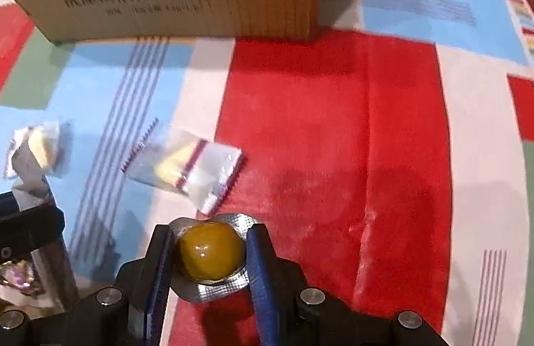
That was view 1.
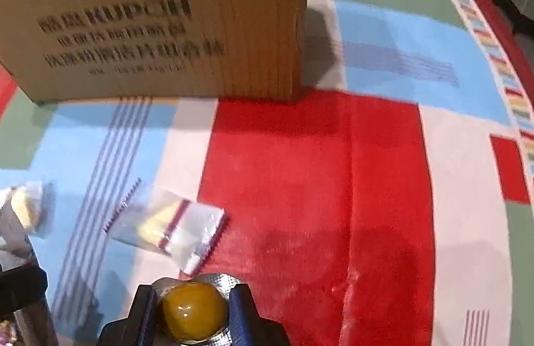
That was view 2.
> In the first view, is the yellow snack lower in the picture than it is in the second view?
no
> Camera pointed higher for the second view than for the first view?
yes
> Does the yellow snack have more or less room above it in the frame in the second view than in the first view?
more
